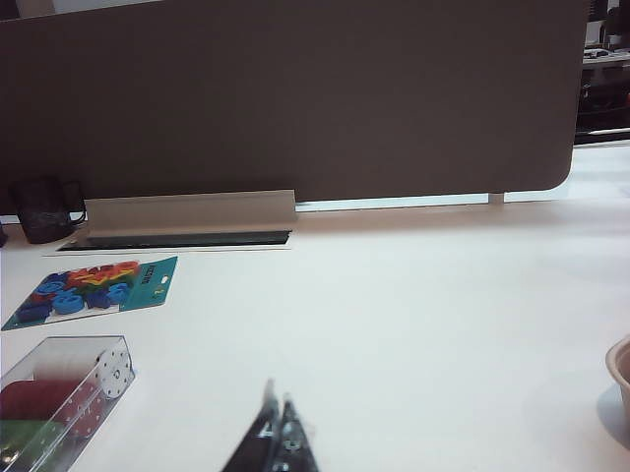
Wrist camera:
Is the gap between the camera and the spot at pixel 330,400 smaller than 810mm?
yes
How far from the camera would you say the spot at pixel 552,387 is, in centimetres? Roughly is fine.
34
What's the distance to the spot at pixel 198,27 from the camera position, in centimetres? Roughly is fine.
65
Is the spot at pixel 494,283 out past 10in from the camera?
yes
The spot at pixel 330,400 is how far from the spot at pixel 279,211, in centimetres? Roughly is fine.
41
